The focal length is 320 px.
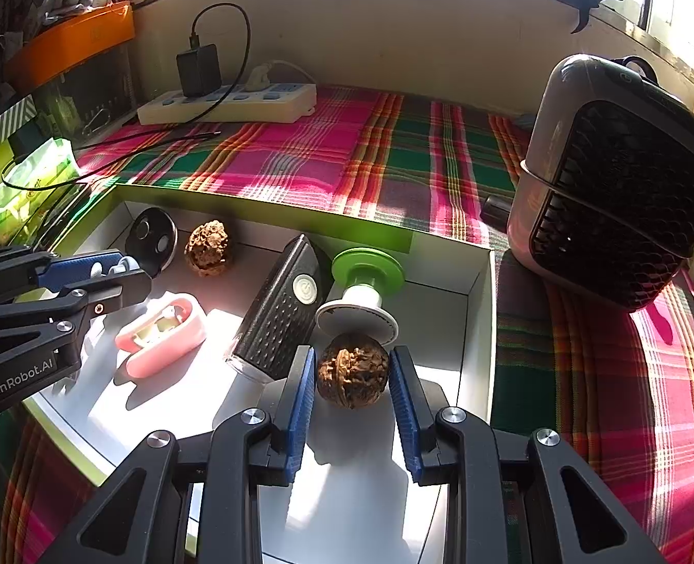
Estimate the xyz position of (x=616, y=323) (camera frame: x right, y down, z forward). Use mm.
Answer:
(173, 28, 148)

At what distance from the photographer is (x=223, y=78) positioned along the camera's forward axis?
0.396 meters

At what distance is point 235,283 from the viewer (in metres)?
0.162

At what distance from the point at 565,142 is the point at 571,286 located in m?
0.085

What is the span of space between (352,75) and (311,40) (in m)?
0.080

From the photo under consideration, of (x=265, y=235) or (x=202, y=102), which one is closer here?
(x=265, y=235)

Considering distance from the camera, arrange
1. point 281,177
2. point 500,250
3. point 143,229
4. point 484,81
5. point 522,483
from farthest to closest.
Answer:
point 484,81 > point 281,177 > point 500,250 > point 143,229 > point 522,483

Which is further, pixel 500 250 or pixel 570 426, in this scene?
pixel 500 250

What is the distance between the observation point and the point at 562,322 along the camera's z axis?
0.490 feet

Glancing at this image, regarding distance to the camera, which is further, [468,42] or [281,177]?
[468,42]

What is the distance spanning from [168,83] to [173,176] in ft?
1.146

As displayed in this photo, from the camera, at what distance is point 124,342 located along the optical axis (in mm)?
124

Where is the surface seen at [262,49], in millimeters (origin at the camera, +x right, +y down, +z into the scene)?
(-124, -338, 357)

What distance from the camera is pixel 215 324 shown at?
0.147 meters

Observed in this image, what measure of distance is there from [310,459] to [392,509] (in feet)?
0.123

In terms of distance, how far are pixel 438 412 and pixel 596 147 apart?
13.0 cm

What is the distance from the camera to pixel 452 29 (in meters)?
0.286

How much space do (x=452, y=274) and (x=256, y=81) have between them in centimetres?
32.5

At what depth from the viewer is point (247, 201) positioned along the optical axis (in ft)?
0.509

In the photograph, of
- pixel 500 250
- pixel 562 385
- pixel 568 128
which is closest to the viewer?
pixel 568 128

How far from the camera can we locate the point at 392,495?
0.100m

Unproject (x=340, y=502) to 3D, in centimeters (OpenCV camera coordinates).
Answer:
(-0.3, 8.3, 9.8)

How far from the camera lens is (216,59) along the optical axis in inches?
12.19
